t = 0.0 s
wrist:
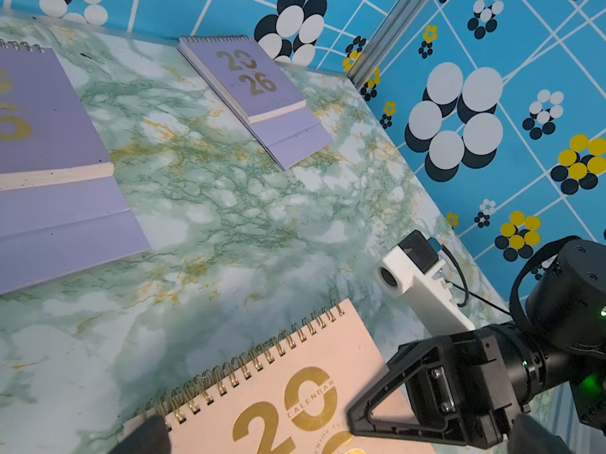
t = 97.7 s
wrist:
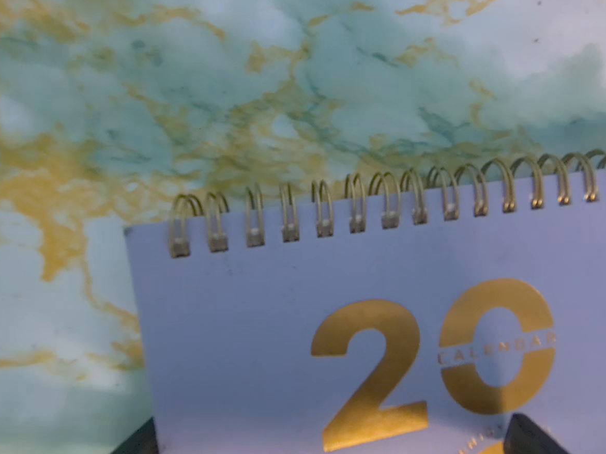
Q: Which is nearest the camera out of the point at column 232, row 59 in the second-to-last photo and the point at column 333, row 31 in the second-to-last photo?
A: The point at column 232, row 59 in the second-to-last photo
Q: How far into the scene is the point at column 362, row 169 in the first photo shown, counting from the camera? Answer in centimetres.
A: 60.4 cm
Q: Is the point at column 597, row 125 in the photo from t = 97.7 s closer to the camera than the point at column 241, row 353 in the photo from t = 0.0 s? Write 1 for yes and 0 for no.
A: 1
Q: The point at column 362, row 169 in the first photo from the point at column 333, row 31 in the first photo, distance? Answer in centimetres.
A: 29.0 cm
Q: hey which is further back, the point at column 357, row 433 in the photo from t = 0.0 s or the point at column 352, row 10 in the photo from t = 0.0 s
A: The point at column 352, row 10 in the photo from t = 0.0 s
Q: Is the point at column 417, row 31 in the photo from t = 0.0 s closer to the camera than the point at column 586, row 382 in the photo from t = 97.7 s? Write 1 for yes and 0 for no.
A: 0
